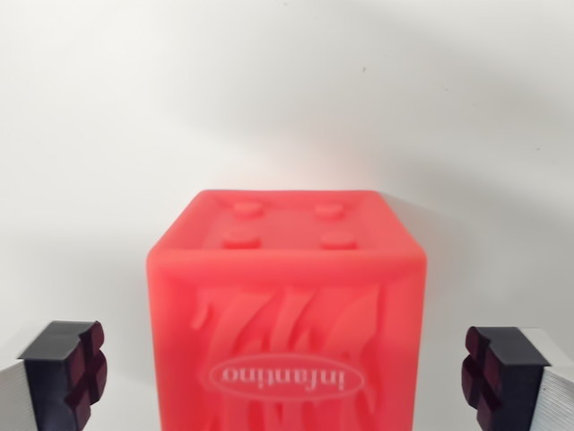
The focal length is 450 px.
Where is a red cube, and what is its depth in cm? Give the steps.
Pixel: (285, 294)
Edges: (152, 311), (421, 311)
Apparent span = 421 - 152 = 269 px
True span: about 5.3 cm
Distance from the camera = focal length * true span / apparent span = 450 * 5.3 / 269 = 8.9 cm
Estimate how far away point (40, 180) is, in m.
0.133
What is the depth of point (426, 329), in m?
0.147
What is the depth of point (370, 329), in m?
0.090
